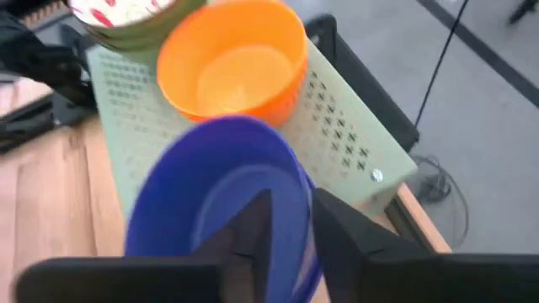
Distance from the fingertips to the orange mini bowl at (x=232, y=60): 19.0 cm.
